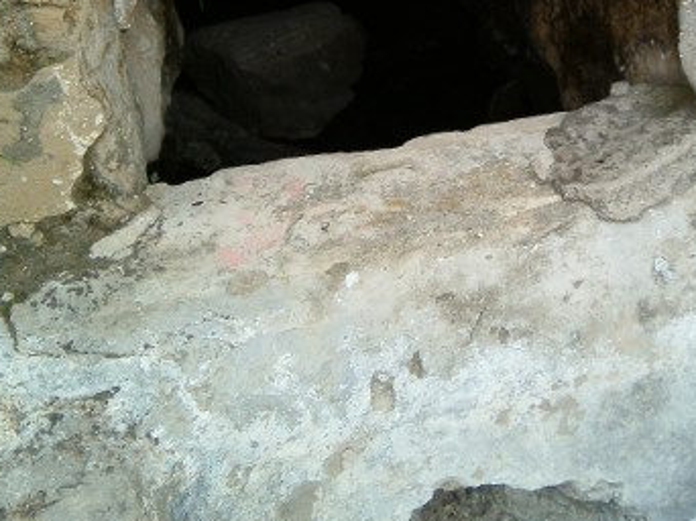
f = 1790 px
What's the range from the camera to the large rock at (279, 68)? Roughly is fine.
Answer:
1.5 meters.
